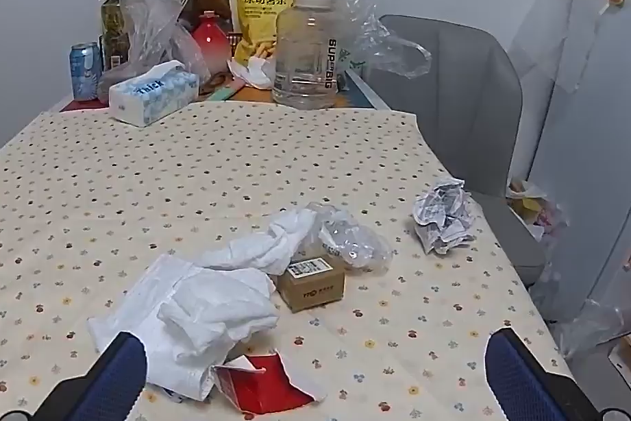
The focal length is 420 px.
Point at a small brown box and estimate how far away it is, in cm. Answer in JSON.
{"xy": [312, 284], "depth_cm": 32.1}
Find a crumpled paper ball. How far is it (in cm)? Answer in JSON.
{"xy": [442, 216], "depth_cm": 39.6}
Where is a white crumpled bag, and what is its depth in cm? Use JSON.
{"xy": [191, 319], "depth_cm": 22.3}
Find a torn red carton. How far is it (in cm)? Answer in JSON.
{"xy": [266, 384], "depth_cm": 25.6}
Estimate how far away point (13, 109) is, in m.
1.07
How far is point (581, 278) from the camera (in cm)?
114.1
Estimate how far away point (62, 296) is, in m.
0.31
